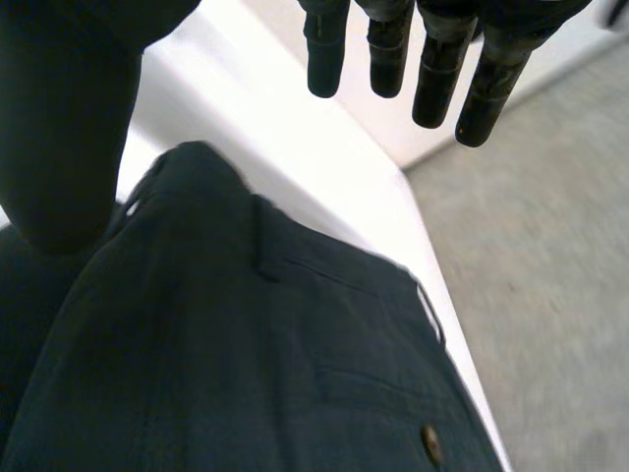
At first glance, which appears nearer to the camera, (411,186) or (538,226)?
(538,226)

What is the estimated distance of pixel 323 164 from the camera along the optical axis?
59.4 centimetres

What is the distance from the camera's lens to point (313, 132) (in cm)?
61.9

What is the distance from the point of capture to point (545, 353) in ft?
1.827

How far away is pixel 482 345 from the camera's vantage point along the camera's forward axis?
0.620 meters

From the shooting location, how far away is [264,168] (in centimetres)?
48.3

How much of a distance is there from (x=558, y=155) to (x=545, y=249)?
0.179 m

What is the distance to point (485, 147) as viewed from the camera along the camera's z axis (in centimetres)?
78.7

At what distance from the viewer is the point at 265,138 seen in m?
0.515

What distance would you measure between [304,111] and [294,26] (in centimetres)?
18.1

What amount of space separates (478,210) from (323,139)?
13.04 inches

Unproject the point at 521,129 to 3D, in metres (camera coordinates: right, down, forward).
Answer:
(0.409, -0.201, 0.748)

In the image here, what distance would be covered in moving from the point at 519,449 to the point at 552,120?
0.562 meters

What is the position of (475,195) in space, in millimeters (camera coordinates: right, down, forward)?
(319, -73, 752)

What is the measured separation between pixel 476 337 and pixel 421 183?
1.184ft

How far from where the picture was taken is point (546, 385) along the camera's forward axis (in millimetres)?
539

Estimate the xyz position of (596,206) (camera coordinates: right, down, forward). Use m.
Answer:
(0.444, -0.040, 0.597)

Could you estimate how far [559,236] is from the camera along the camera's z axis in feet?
2.016

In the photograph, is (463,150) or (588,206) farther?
(463,150)

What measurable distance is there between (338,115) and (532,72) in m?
0.385
